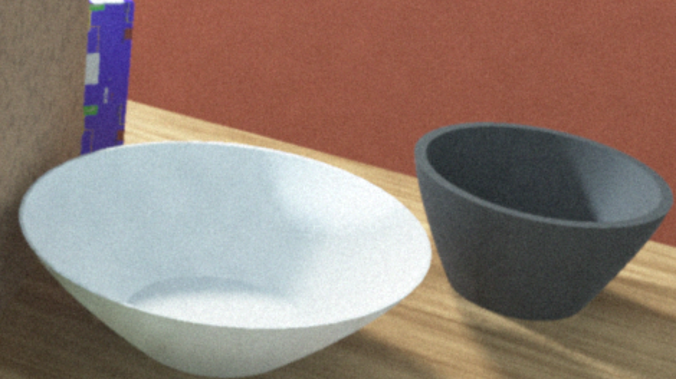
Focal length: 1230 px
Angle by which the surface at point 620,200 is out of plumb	21 degrees
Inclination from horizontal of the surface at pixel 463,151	71 degrees
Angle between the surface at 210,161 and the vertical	35 degrees
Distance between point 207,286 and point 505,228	12.4 centimetres
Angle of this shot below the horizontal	24 degrees
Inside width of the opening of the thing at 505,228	10.0 centimetres
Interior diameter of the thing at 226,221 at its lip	15.3 centimetres
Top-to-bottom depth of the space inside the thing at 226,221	4.4 centimetres
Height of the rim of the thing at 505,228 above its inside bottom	5.5 centimetres
